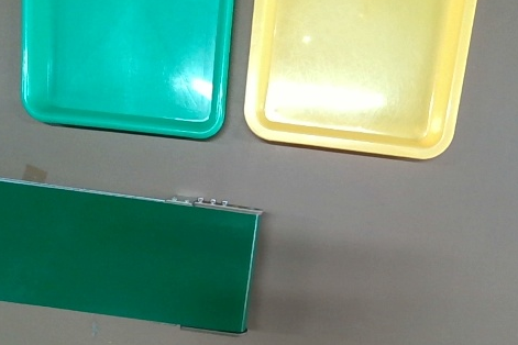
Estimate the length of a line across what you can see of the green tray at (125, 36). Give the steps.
True span: about 25.2 cm
Edge pixels: (22, 46), (229, 49)
Span in the image = sqrt((229 - 22)^2 + (49 - 46)^2) = 207 px
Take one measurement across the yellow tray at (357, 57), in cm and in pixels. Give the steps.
True span: about 26.4 cm
Edge pixels: (252, 39), (465, 60)
Span in the image = sqrt((465 - 252)^2 + (60 - 39)^2) = 214 px
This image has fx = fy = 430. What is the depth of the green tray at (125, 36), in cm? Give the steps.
Depth = focal length * true span / span in the image = 430 * 25.2 / 207 = 52.3 cm
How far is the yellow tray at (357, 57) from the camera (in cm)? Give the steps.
Depth = focal length * true span / span in the image = 430 * 26.4 / 214 = 53.0 cm
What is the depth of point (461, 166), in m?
0.565
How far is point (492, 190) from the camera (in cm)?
57.0
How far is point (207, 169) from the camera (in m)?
0.562
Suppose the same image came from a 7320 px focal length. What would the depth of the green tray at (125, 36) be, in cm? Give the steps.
Depth = focal length * true span / span in the image = 7320 * 25.2 / 207 = 891.1 cm
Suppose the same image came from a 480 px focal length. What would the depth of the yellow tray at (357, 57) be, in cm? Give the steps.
Depth = focal length * true span / span in the image = 480 * 26.4 / 214 = 59.2 cm
